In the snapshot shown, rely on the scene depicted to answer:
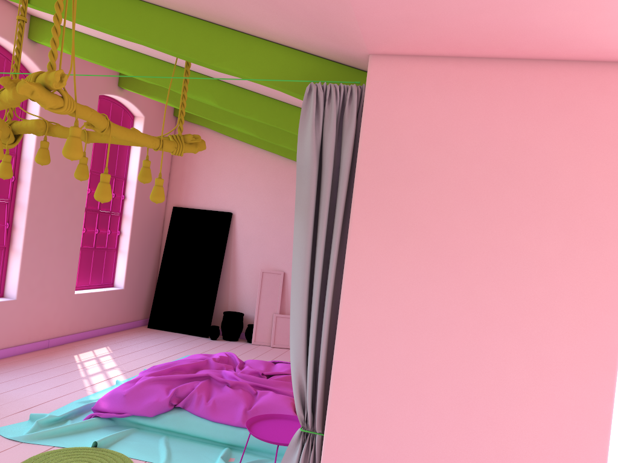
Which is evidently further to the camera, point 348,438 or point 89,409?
point 89,409

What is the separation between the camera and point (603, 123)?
106 inches

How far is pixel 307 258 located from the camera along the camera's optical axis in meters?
3.10

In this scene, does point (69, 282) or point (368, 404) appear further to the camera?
point (69, 282)

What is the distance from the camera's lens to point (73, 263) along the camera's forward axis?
24.9 ft

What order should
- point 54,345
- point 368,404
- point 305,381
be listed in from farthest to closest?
point 54,345 → point 305,381 → point 368,404

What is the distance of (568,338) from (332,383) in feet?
4.08

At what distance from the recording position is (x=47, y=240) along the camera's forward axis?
704cm

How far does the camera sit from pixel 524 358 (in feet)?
8.97

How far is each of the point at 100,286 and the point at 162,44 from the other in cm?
585

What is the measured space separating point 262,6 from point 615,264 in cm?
225

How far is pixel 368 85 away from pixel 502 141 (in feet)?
2.57

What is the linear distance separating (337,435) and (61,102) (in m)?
2.26

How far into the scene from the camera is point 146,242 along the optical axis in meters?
9.41

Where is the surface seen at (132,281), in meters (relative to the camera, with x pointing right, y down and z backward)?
(-3.00, 0.74, -9.11)

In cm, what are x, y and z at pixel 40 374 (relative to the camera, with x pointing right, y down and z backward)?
(-303, 155, -604)

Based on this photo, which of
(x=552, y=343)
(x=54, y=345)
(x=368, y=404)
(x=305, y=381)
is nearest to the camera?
(x=552, y=343)

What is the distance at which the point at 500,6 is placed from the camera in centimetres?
225

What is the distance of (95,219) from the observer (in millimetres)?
8280

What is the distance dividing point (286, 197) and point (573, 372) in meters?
7.03

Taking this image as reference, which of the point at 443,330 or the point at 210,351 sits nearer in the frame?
the point at 443,330

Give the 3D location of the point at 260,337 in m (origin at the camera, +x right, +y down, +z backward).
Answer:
(-0.83, 1.70, -9.10)

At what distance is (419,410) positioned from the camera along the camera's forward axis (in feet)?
9.35
